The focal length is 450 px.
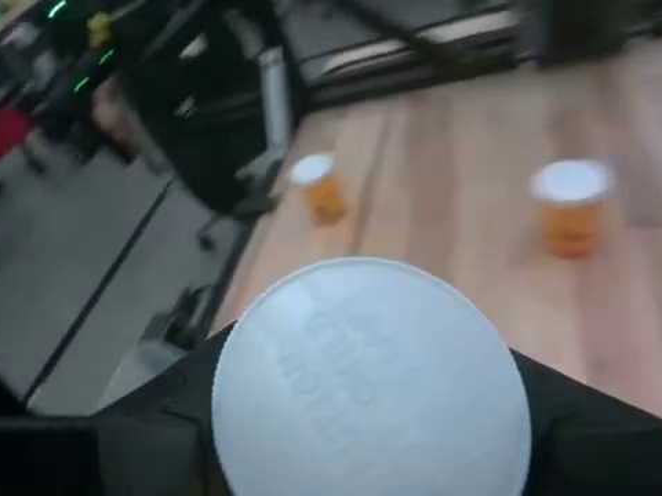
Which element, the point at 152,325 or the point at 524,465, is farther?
the point at 152,325

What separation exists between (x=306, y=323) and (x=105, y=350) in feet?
6.40

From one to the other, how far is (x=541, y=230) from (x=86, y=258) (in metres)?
2.40

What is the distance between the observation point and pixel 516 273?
37.3 cm

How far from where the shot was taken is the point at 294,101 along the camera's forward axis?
2.178 ft

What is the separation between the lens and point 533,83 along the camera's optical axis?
1.785ft

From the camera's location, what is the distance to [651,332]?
307 mm

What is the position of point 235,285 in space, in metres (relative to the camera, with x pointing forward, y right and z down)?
(0.476, -0.104, 0.041)

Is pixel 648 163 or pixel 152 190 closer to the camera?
pixel 648 163

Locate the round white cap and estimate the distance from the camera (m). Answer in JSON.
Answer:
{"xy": [371, 379], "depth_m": 0.065}

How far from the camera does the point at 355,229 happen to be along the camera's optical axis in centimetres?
47.4

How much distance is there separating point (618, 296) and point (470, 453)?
1.076 ft

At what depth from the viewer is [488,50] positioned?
23.24 inches

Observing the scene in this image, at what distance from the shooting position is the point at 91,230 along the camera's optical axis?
248.3 cm

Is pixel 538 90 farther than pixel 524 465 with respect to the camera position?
Yes

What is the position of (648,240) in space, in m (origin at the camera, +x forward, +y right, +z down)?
(0.354, 0.241, -0.006)

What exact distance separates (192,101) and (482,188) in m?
0.55

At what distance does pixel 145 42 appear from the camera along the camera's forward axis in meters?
0.68
